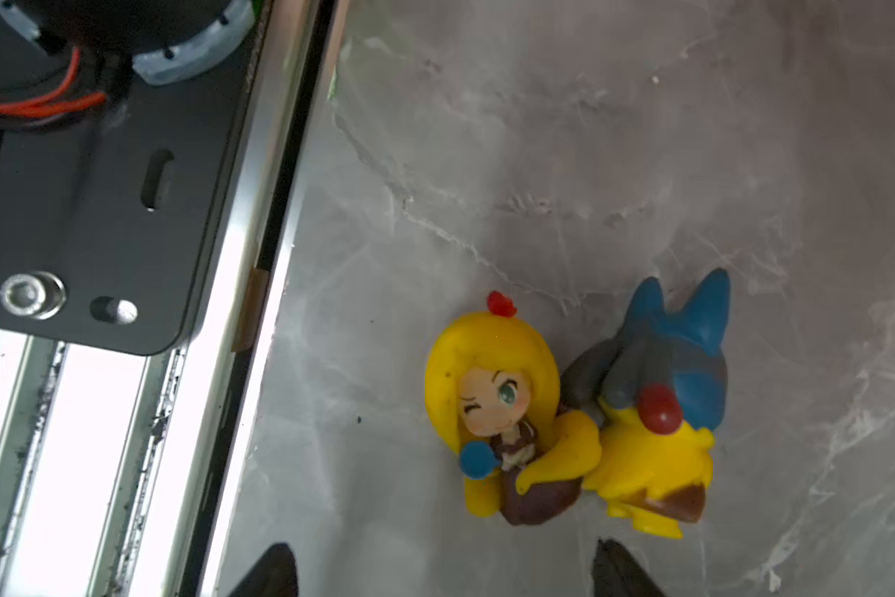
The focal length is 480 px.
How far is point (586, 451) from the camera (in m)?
0.13
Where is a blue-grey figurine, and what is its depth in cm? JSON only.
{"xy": [658, 411], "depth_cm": 11.7}
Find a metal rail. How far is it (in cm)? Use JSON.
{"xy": [101, 397], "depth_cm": 13.6}
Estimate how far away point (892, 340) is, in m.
0.20
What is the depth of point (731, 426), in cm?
18.2
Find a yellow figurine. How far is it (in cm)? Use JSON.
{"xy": [491, 411], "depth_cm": 12.9}
